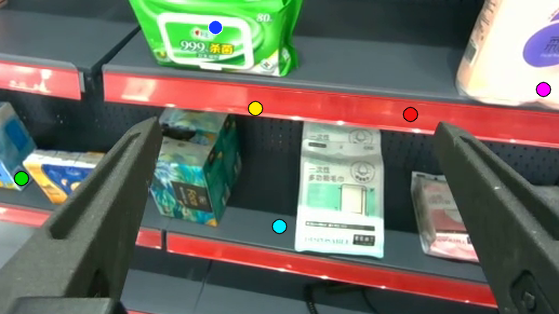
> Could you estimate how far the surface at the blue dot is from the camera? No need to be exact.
Around 390 mm.
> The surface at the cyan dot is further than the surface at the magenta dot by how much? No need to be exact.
Around 322 mm.
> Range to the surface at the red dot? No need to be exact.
Around 420 mm.
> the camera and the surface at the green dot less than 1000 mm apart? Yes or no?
Yes.
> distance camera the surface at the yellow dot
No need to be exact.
Around 435 mm.
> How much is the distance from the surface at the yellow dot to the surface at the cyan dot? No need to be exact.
Around 343 mm.
